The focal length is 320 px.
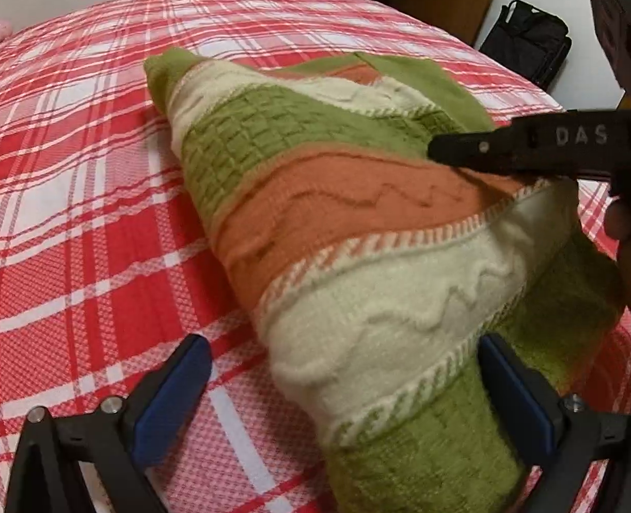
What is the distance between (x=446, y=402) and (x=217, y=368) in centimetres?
7.9

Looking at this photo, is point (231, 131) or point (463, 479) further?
point (231, 131)

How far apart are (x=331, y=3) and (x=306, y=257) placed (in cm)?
82.3

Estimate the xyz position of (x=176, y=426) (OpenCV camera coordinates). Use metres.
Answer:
(-0.044, 0.052, 0.080)

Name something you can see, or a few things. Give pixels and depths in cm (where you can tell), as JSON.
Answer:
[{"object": "black bag", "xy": [530, 38], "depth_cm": 127.7}, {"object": "small knitted sweater", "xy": [350, 214], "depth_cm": 8.3}, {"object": "red plaid bed", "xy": [66, 162]}]

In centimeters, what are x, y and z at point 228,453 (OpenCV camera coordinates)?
(-3.0, 6.6, 8.8)

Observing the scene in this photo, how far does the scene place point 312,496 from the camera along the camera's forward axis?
0.274 ft

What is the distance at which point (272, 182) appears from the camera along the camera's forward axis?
9.0cm

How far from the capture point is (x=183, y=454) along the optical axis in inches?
3.35

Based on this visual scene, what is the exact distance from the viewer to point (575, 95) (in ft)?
4.138

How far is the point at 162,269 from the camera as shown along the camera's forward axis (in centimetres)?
12.9

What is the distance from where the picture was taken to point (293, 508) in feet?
0.262

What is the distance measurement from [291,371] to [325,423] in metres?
0.016

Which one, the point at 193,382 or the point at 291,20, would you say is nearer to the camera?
the point at 193,382

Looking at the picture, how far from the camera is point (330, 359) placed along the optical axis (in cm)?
6.9

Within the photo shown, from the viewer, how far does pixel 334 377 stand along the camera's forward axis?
0.223 feet

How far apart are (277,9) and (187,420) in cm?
64.6
